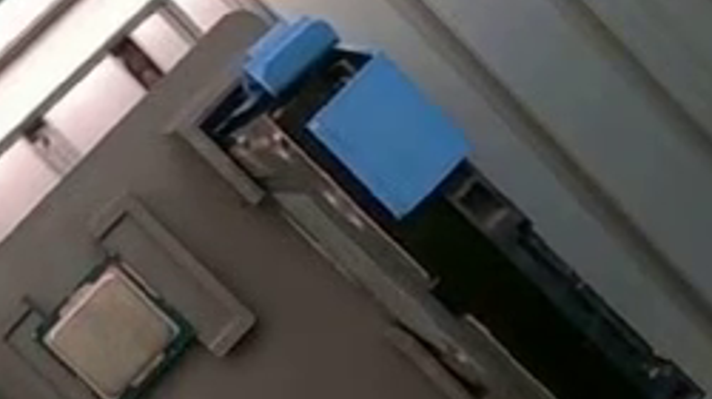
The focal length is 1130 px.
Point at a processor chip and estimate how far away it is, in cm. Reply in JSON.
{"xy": [112, 332], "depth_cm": 35.3}
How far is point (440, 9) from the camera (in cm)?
38.0
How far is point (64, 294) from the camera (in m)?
0.360
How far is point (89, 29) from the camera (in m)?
0.378
